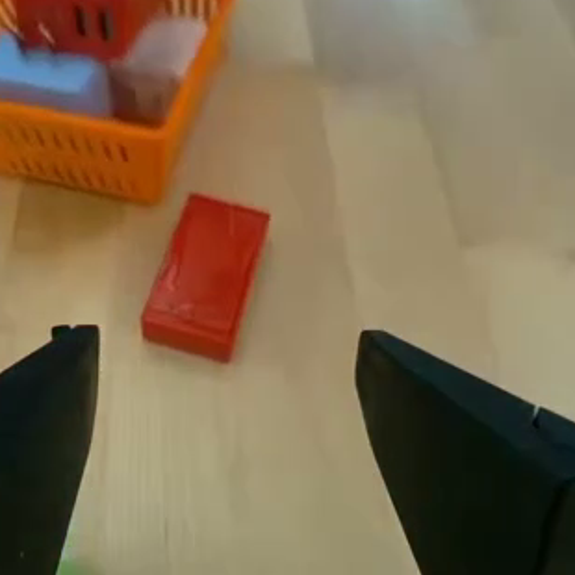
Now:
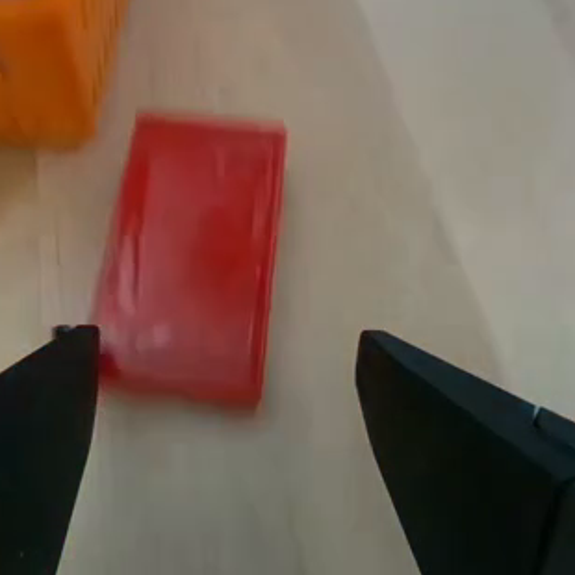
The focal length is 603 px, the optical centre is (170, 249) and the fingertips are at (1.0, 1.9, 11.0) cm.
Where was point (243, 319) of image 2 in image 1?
[229, 311]
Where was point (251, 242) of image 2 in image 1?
[240, 270]
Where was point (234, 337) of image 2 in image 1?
[223, 318]
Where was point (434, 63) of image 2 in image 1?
[367, 188]
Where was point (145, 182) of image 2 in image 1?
[188, 231]
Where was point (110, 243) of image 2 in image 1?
[164, 261]
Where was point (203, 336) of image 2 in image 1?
[206, 315]
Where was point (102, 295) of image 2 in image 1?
[156, 285]
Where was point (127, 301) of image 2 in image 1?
[169, 290]
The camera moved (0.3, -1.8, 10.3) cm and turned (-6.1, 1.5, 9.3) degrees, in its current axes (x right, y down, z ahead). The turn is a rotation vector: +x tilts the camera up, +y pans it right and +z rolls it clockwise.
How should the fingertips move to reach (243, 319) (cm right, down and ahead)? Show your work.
Match in image 1: (229, 311)
Lens distortion: small
Without the rotation = (229, 311) rotated by (6.1, -1.5, -9.3) degrees = (217, 238)
Disparity in y = 238 - 319 = -81 px
Pixels from centre = 238 - 249 = -11 px
Depth = (focal length · move down - pixels from centre · move ahead) / disparity = (603 · (-1.8) - (-11) · 10.3) / (-81) = (-1085.4 - (-113.3)) / (-81) = -972.1 / (-81) = 12.0 cm
Right of the camera = (x - centre x) · depth / focal length = (243 - 170) · 12.0 / 603 = 1.5 cm
Down from the camera = (y - centre y) · depth / focal length = (319 - 249) · 12.0 / 603 = 1.4 cm
Offset = (right, down, depth) - fingertips = (1.5, 1.4, 12.0) - (1.0, 1.9, 11.0) = (0.5, -0.5, 1.0) cm
Between the fingers? maybe
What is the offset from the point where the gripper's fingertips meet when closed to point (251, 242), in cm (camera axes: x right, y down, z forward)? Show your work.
Match in image 1: (240, 270)
Lens distortion: small
Without the rotation = (240, 270) rotated by (6.1, -1.5, -9.3) degrees = (222, 196)
Disparity in y = 196 - 242 = -46 px
Pixels from centre = 196 - 249 = -53 px
Depth = (focal length · move down - pixels from centre · move ahead) / disparity = (603 · (-1.8) - (-53) · 10.3) / (-46) = (-1085.4 - (-545.9)) / (-46) = -539.5 / (-46) = 11.7 cm
Right of the camera = (x - centre x) · depth / focal length = (251 - 170) · 11.7 / 603 = 1.6 cm
Down from the camera = (y - centre y) · depth / focal length = (242 - 249) · 11.7 / 603 = -0.1 cm
Offset = (right, down, depth) - fingertips = (1.6, -0.1, 11.7) - (1.0, 1.9, 11.0) = (0.6, -2.0, 0.7) cm
Between the fingers? maybe
